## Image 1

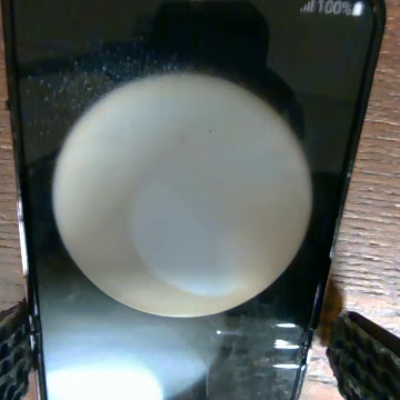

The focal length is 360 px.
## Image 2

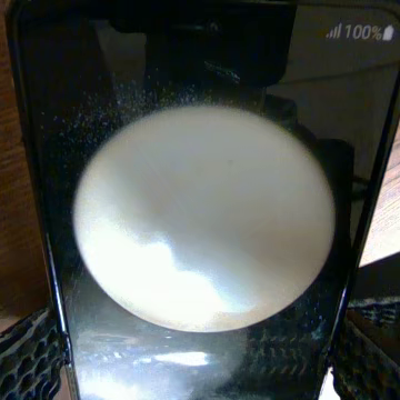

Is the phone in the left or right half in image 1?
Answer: Right
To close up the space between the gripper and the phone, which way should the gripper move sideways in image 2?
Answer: Right
